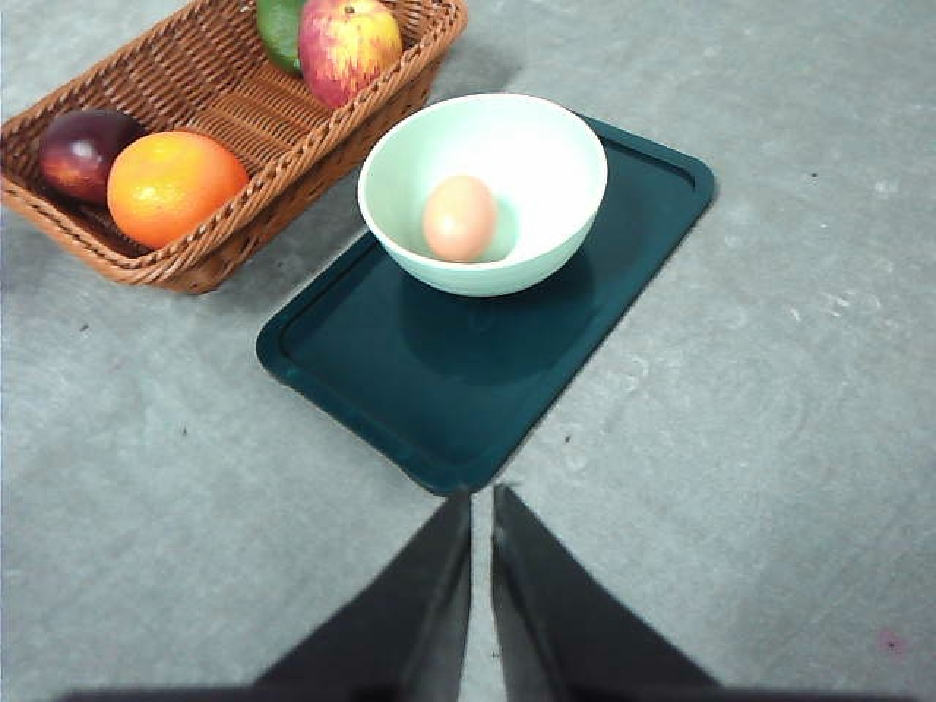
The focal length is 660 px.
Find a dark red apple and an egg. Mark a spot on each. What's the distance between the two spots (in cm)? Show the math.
Dark red apple: pixel (79, 146), depth: about 39.2 cm
Egg: pixel (459, 212), depth: about 37.1 cm
Offset in the image plane: about 22.9 cm
Depth offset = 39.2 - 37.1 = 2.1 cm
Total distance = sqrt(offset in the image plane^2 + depth offset^2) = sqrt(22.9^2 + 2.1^2) = 23.0 cm
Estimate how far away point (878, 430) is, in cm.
32.1
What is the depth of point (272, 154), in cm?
46.0
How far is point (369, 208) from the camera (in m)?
0.347
